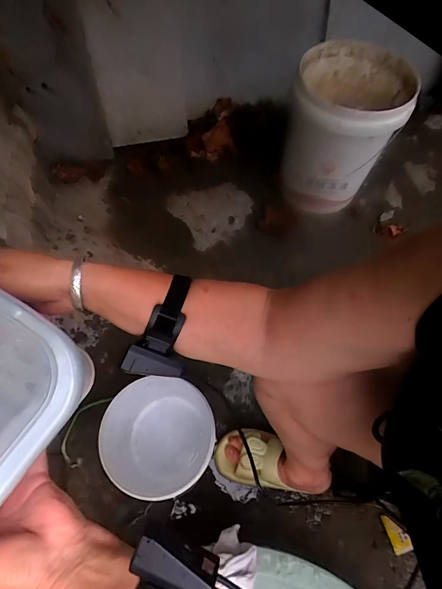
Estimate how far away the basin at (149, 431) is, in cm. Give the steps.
Endpoints: (156, 376), (156, 501)
Physical size ~ 29.4 cm
Size in the image = 501 - 376 = 125 px
Focal length ~ 330 px
Depth = focal length * physical size / size in the image = 330 * 29.4 / 125 = 77.6 cm
